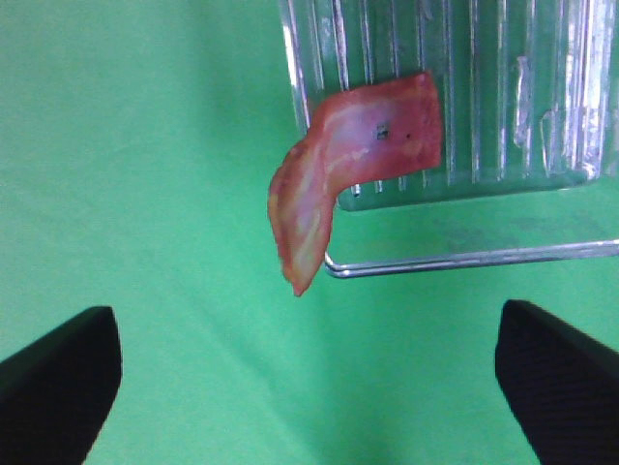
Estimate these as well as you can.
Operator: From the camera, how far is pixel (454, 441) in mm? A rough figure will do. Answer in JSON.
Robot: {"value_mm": 284}
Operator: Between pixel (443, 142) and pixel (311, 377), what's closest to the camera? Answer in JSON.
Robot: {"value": "pixel (443, 142)"}
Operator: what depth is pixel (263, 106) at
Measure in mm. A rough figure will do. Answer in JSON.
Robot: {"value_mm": 214}
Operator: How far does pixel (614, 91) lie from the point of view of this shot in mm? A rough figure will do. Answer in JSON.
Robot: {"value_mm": 202}
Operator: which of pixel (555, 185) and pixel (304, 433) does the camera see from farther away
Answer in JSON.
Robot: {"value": "pixel (304, 433)"}
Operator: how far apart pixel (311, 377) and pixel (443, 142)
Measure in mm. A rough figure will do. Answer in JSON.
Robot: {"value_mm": 149}
